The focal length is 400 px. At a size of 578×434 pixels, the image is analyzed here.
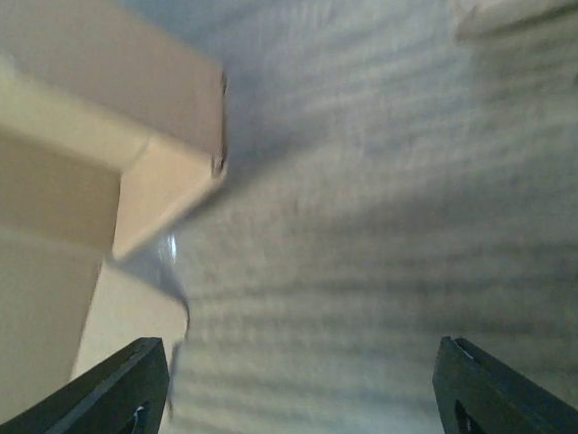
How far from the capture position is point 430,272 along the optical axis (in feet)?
0.439

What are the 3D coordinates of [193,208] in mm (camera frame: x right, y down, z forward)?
(-52, -4, 216)

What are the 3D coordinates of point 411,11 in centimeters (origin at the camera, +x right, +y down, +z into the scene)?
(5.2, -8.6, 16.6)

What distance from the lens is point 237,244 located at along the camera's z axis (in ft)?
0.623

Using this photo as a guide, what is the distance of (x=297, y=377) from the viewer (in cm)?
15.3

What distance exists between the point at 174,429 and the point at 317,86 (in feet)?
0.566

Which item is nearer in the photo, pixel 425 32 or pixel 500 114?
pixel 500 114

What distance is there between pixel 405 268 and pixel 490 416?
0.070 m

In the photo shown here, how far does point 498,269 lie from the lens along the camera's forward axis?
12.2 centimetres

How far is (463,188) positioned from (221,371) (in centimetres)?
12.5

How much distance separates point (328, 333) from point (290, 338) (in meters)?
0.018

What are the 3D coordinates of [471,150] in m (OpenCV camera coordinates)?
(0.063, -0.023, 0.136)

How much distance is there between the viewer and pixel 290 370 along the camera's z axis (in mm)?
156

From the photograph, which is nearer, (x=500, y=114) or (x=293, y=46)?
(x=500, y=114)

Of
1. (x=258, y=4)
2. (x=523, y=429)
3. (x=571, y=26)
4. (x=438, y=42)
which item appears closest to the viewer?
(x=523, y=429)

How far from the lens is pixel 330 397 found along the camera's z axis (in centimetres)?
14.3

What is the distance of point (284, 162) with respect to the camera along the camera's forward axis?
186 millimetres

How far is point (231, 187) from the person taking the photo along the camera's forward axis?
7.95 inches

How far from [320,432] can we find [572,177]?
0.118 metres

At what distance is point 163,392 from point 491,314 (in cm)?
9.7

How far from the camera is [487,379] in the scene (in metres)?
0.072

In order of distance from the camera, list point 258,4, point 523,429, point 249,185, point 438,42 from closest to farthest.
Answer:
point 523,429, point 438,42, point 249,185, point 258,4

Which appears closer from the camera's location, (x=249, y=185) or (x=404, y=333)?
(x=404, y=333)
